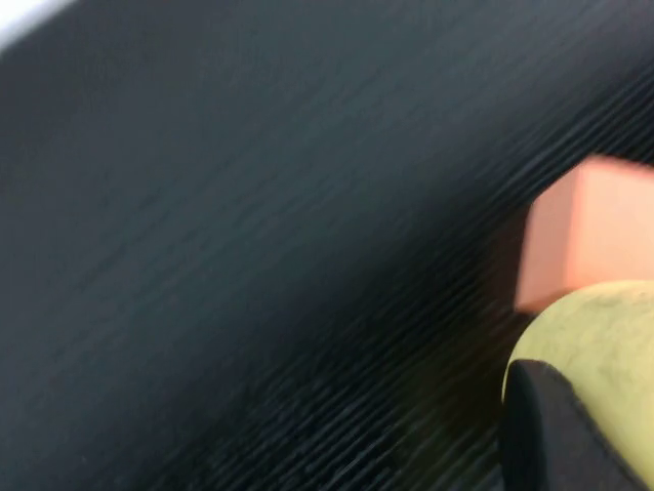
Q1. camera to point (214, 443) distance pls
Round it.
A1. Roughly 20 cm from the viewpoint.

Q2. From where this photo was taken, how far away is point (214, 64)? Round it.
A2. Roughly 24 cm from the viewpoint.

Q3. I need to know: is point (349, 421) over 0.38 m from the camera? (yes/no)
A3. no

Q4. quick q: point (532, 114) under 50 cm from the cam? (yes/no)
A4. yes

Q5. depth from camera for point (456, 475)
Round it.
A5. 20 cm from the camera.

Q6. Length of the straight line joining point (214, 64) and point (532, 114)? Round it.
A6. 12 cm

